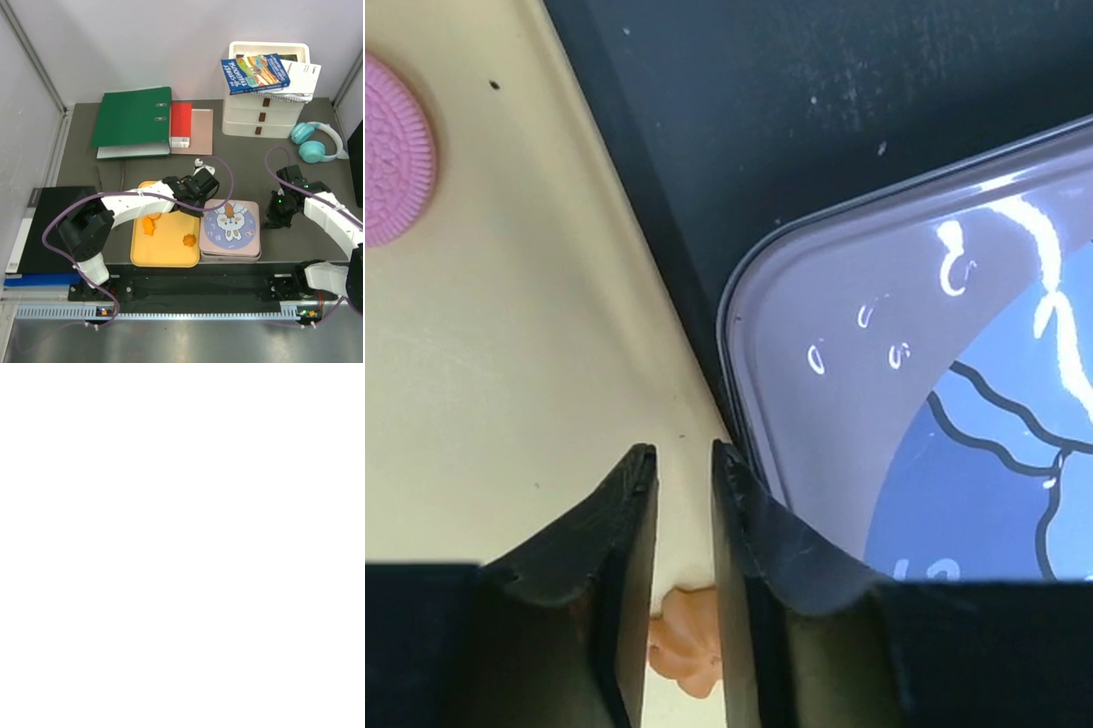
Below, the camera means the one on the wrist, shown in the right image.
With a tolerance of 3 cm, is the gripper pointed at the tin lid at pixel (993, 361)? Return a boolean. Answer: false
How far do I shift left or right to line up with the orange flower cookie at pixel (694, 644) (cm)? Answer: right by 0.4 cm
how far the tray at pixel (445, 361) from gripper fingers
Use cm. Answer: 6.7 cm
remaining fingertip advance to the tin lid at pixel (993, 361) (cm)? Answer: 2.4 cm
